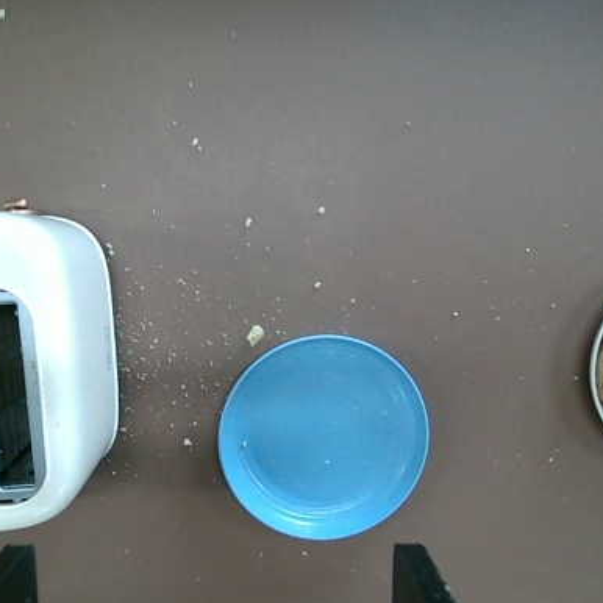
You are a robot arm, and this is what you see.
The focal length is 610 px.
[request] Before the grasp: does the blue plate located at column 322, row 436 fit within a 10 cm grip aperture?
[reply] No.
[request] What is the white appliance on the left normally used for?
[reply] Toasting bread
[request] Depth of the white toaster located at column 69, row 308 from the viewer (cm)? Round it. Answer in a sentence.
[reply] The camera is 42 cm from the white toaster located at column 69, row 308.
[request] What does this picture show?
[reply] A brown surface scattered with crumbs is seen from above, with an empty blue plate, part of a white toaster at the left and the edge of another item at the right.
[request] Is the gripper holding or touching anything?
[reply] No, the gripper's jaws are open and nothing is seen between them or against them.
